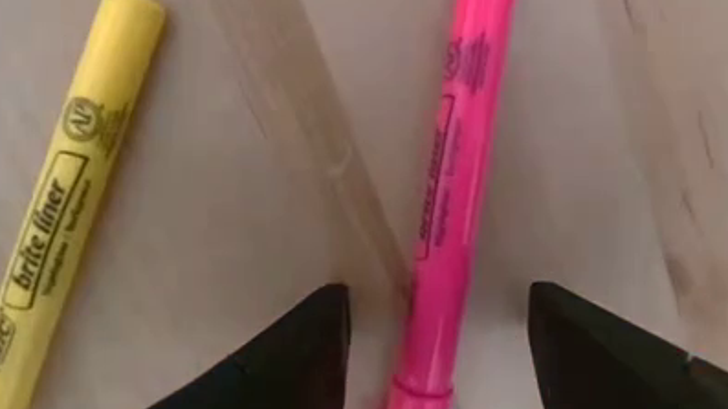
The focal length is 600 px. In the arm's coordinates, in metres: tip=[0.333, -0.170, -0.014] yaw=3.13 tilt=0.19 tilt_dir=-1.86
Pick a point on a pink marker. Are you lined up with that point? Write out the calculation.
Pink marker: at (442, 224)
Where the gripper would land: (442, 315)
Gap right in the picture ≈ -0.002 m
Gap up in the picture ≈ 0.019 m
Picture right, in the arm's axes = (cos(yaw), sin(yaw)) = (cos(3.13), sin(3.13)) = (-1.000, 0.012)
Picture up, in the arm's axes = (-sin(yaw), cos(yaw)) = (-0.012, -1.000)
Move = gap right × picture right + gap up × picture up = -0.002 × (-1.000, 0.012) + 0.019 × (-0.012, -1.000) = (0.002, -0.019) m
Goal = tip + move = (0.333, -0.170) + (0.002, -0.019) = (0.335, -0.189) m
Length of the move = √(0.002² + (-0.019)²) = 0.019 m
Lined up (within 0.02 m)? 0.019 < 0.02, so yes
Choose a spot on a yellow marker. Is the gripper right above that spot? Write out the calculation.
Yellow marker: at (54, 224)
Where the gripper would land: (442, 315)
Gap right in the picture ≈ -0.062 m
Gap up in the picture ≈ 0.020 m
Picture right, in the arm's axes = (cos(yaw), sin(yaw)) = (cos(3.13), sin(3.13)) = (-1.000, 0.012)
Picture up, in the arm's axes = (-sin(yaw), cos(yaw)) = (-0.012, -1.000)
Move = gap right × picture right + gap up × picture up = -0.062 × (-1.000, 0.012) + 0.020 × (-0.012, -1.000) = (0.062, -0.021) m
Goal = tip + move = (0.333, -0.170) + (0.062, -0.021) = (0.395, -0.191) m
Length of the move = √(0.062² + (-0.021)²) = 0.065 m
Lined up (within 0.02 m)? 0.065 ≥ 0.02, so no
